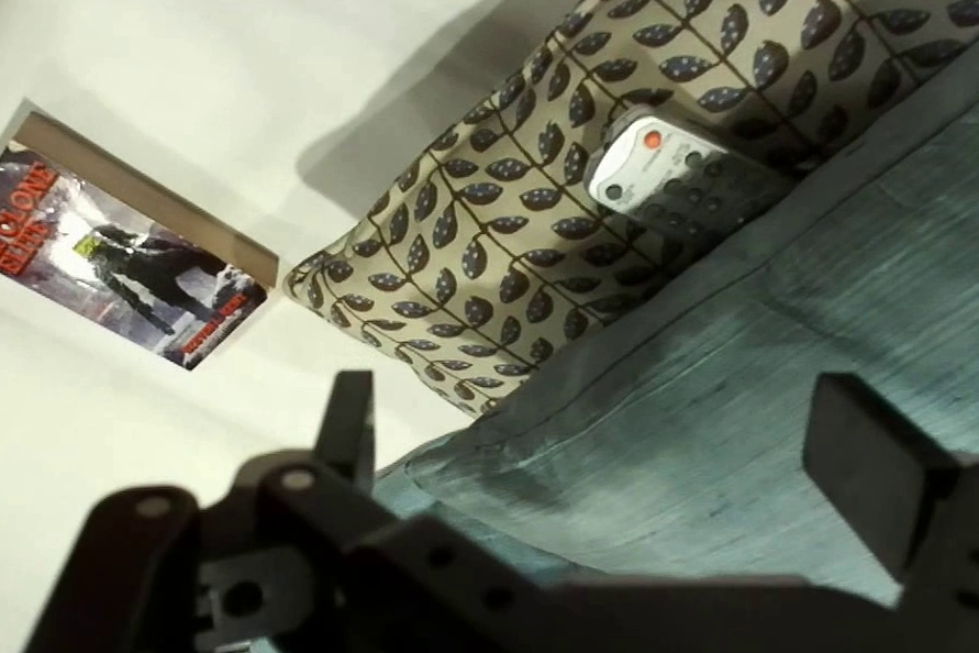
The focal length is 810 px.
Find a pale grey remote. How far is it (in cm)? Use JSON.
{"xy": [682, 179], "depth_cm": 34.9}
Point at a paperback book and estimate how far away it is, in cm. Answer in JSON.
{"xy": [111, 256], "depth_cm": 51.5}
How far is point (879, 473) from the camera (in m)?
0.13
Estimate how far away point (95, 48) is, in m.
0.45
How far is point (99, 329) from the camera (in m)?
0.57
